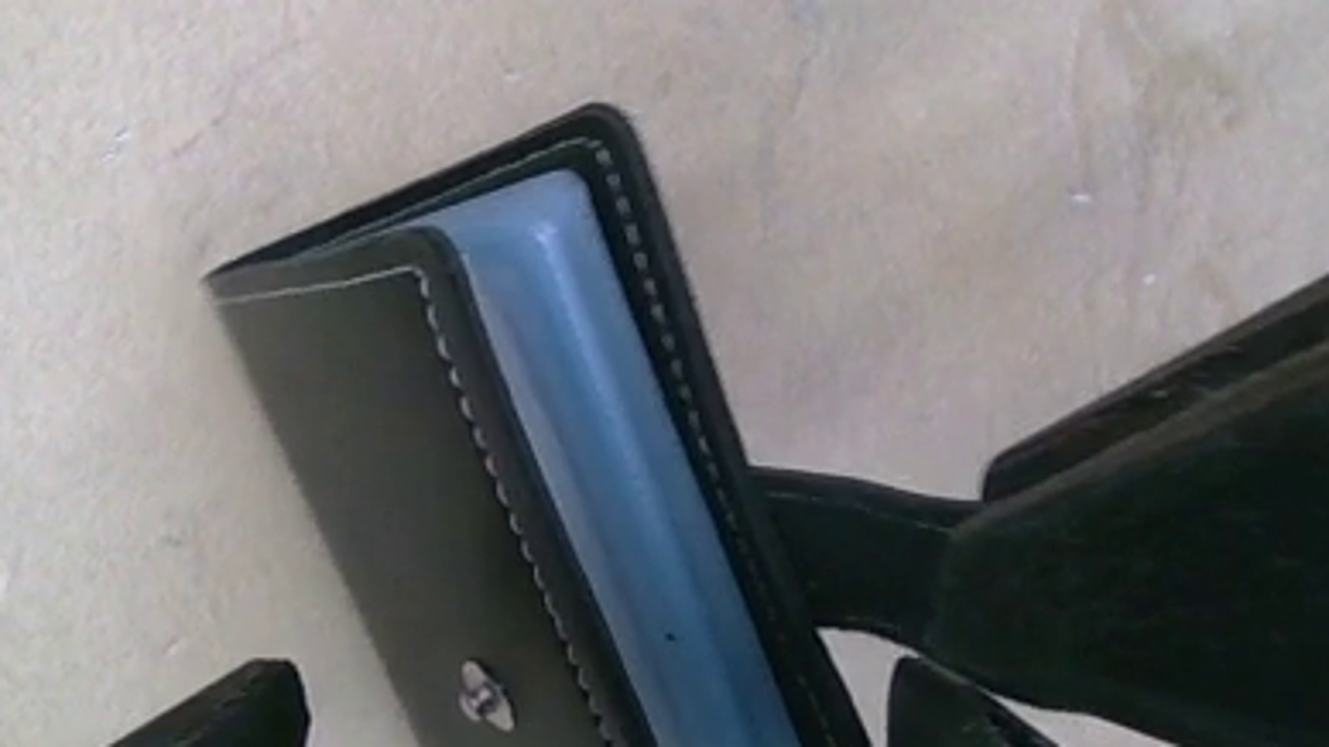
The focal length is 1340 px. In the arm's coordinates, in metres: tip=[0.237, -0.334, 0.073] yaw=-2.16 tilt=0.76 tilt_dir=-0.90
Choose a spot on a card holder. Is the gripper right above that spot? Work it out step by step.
Card holder: at (477, 358)
Where the gripper would land: (590, 688)
Offset right in the image ~ -0.016 m
Offset up in the image ~ 0.038 m
Image right, in the arm's axes = (cos(yaw), sin(yaw)) = (cos(-2.16), sin(-2.16)) = (-0.556, -0.831)
Image up, in the arm's axes = (-sin(yaw), cos(yaw)) = (0.831, -0.556)
Move = offset right * image right + offset up * image up = -0.016 * (-0.556, -0.831) + 0.038 * (0.831, -0.556) = (0.040, -0.008) m
Goal = tip + move = (0.237, -0.334) + (0.040, -0.008) = (0.277, -0.342) m
Distance to move = sqrt(0.040**2 + (-0.008)**2) = 0.041 m
Lined up (within 0.02 m)? 0.041 >= 0.02, so no
